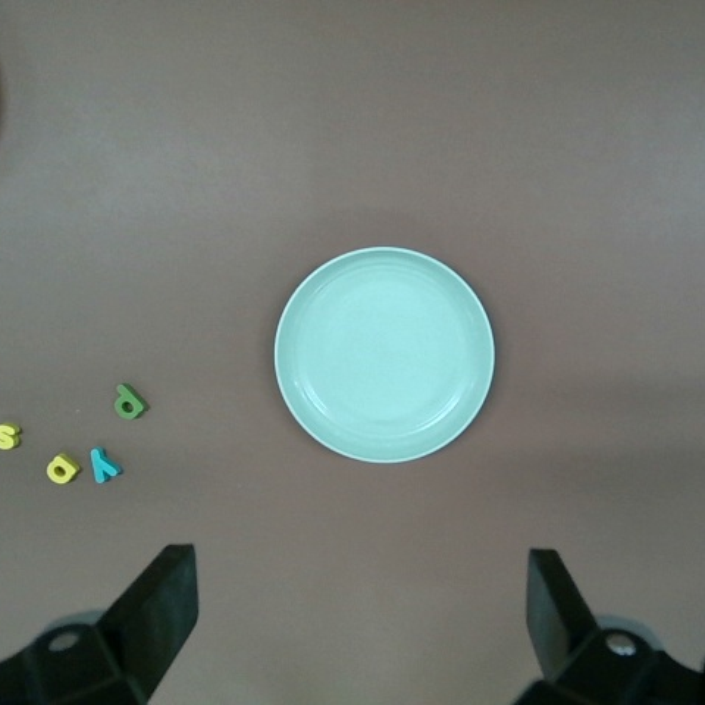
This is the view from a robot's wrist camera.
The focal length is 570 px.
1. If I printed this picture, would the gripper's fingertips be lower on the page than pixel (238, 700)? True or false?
false
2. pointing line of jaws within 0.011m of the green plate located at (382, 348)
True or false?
false
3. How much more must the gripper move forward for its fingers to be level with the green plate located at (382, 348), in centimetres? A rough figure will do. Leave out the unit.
37
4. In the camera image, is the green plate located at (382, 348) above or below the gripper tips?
above
